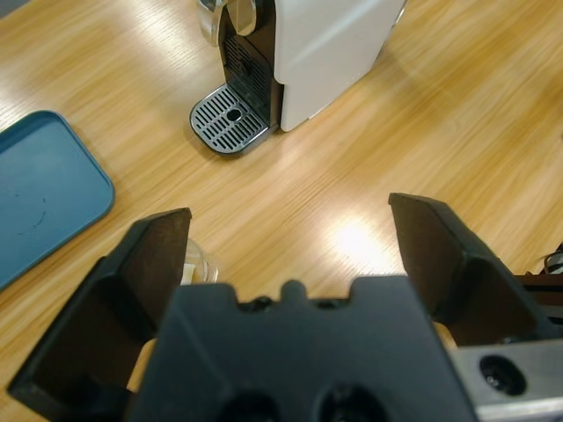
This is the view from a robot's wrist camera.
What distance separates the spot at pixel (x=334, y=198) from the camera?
0.349 m
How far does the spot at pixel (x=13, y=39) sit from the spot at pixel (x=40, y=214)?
0.277 m
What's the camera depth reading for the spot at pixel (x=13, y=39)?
0.347 m
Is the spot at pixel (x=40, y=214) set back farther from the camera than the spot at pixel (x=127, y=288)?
yes
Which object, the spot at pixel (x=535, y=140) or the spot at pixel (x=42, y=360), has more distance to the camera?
the spot at pixel (x=535, y=140)
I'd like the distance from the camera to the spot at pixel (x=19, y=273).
0.286 m
